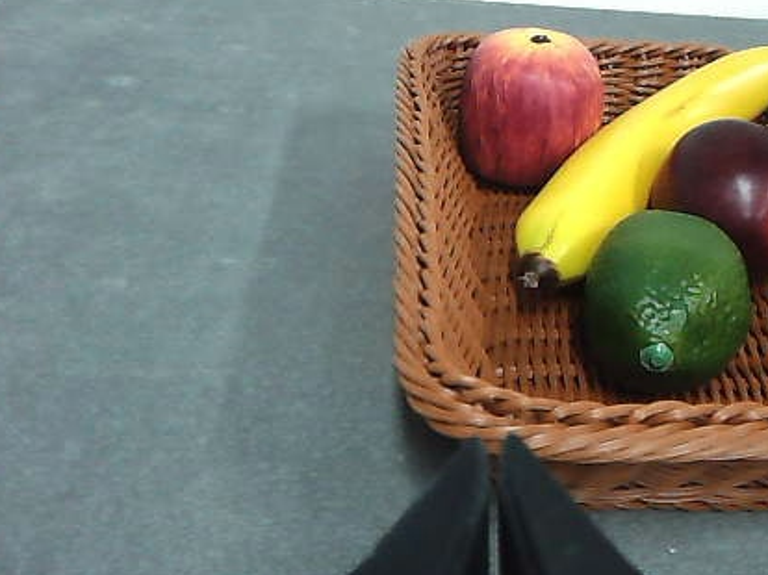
With respect to the gripper tips, the lateral displacement of the red apple seen at (x=529, y=106) is 0.015 meters to the right.
The banana seen at (x=666, y=140) sits 0.273 meters from the gripper's fingertips.
For the fingertips to be even with the dark reddish-purple fruit seen at (x=746, y=184), the arm must advance 0.211 meters.
Checking the dark green avocado seen at (x=666, y=301) against the brown wicker basket seen at (x=442, y=368), the one nearer my gripper is the brown wicker basket.
The estimated depth of the red apple seen at (x=529, y=106) from the camera is 0.374 meters.
To reach the dark reddish-purple fruit seen at (x=746, y=184), the hand has to go right.
